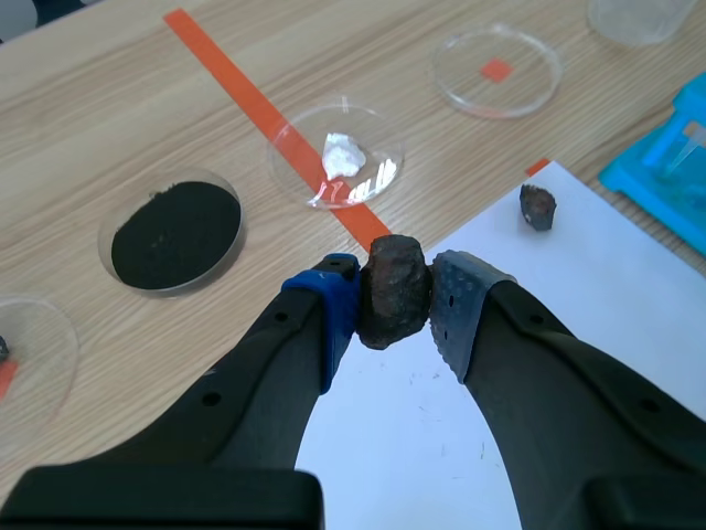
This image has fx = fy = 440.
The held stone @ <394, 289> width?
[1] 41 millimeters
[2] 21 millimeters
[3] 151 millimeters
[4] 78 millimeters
2
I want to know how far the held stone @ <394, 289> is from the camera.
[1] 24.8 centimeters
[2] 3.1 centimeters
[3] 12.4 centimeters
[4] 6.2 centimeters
3
